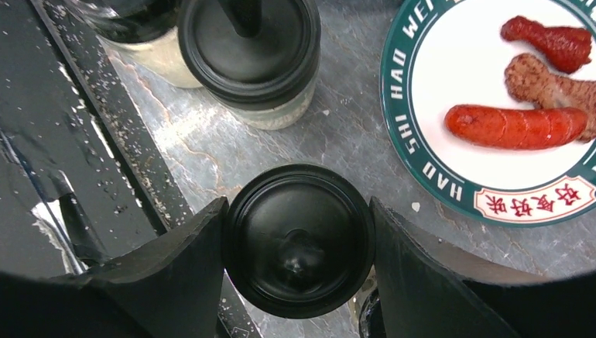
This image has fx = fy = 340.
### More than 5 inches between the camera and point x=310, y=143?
yes

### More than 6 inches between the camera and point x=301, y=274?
no

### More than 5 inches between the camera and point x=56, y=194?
yes

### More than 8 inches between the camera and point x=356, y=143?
yes

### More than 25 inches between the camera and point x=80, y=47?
no

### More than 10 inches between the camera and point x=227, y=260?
no

